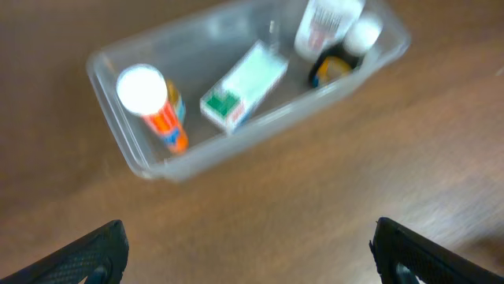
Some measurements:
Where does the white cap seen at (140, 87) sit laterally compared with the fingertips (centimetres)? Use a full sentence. The lateral move that lines the hand up with the white cap seen at (140, 87) is 8.4 centimetres left.
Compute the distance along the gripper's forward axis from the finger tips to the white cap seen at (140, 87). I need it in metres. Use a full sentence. Measured along the approach axis, the fingertips are short of the white cap seen at (140, 87) by 0.120 metres.
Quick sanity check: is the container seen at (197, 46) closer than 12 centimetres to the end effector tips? No
